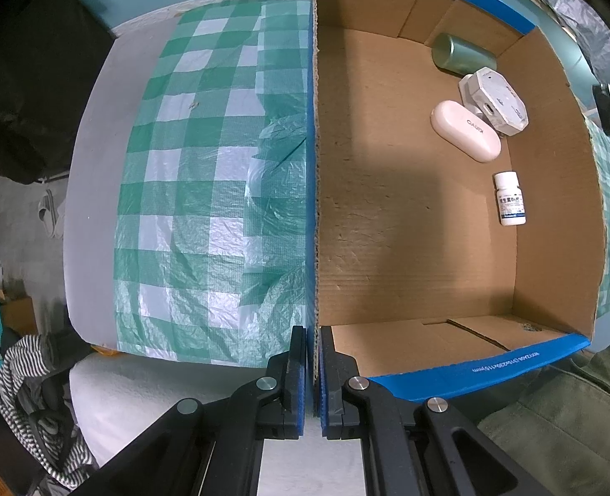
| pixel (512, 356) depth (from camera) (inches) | 3.9 |
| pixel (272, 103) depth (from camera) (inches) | 7.5 |
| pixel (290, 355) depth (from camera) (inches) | 3.7 |
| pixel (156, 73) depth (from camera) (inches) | 7.4 |
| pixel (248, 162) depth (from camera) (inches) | 7.5 |
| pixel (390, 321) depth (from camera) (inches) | 7.7 |
